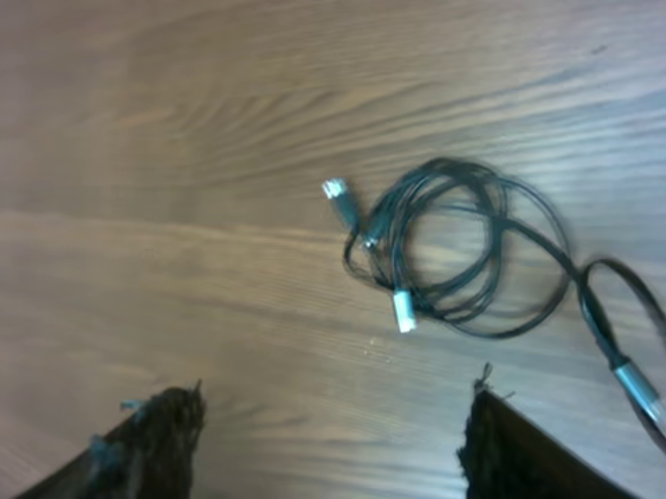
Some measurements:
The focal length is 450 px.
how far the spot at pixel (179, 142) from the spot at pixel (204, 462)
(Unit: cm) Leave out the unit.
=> 32.7
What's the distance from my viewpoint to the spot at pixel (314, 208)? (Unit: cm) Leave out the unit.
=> 38.5
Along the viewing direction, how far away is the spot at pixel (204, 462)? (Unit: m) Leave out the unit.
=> 0.457
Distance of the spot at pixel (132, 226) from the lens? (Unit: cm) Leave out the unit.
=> 49.6
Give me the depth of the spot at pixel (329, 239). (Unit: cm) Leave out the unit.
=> 37.9
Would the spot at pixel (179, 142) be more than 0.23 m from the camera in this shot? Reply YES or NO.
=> YES
